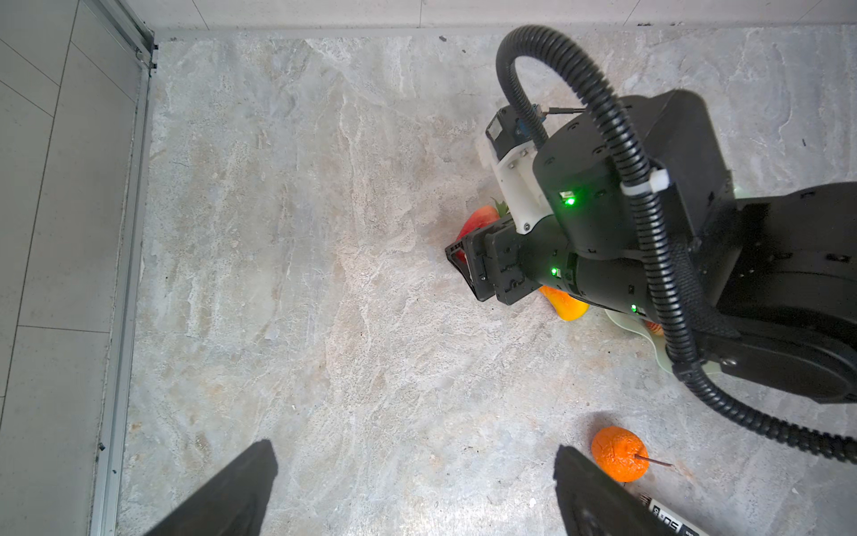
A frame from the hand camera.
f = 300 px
How far forward until the jaws are level with the small orange at (617, 443)?
Answer: The small orange at (617, 443): 14.1 cm.
Estimate how far the small orange at (617, 443) sits to the left or right of the gripper tips.
Answer: 20.6 cm to the right, roughly.
